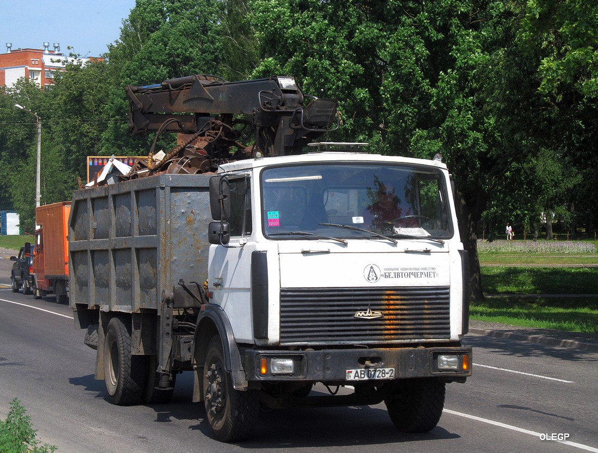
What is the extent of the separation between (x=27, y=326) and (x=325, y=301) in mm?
15420

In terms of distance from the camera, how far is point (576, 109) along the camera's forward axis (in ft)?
63.8

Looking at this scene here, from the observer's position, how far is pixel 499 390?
33.8 feet

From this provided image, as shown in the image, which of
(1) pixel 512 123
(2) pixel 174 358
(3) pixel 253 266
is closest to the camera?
(3) pixel 253 266

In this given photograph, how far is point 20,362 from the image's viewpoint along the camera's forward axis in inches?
532

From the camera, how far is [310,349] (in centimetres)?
658

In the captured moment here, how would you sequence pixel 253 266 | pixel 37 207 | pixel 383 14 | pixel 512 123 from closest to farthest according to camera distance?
pixel 253 266, pixel 512 123, pixel 383 14, pixel 37 207

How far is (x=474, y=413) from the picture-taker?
8.67 metres

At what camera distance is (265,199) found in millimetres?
6859

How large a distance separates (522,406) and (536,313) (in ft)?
45.1

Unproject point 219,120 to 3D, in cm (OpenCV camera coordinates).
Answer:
(-102, -136, 1013)

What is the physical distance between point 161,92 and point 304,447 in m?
5.87

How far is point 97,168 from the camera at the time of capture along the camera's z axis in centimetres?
3888

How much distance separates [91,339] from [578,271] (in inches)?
1089

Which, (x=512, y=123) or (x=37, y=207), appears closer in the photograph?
(x=512, y=123)

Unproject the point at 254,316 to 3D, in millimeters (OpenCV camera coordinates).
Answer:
(-373, 752, 6559)

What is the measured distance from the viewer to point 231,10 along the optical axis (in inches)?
1786

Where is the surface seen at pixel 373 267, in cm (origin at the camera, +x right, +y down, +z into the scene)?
(63, 35, 673)

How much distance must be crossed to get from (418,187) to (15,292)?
30764mm

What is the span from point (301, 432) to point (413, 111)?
15580mm

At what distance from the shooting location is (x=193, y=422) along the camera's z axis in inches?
330

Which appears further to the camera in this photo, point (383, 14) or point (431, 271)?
point (383, 14)

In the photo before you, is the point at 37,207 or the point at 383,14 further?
the point at 37,207
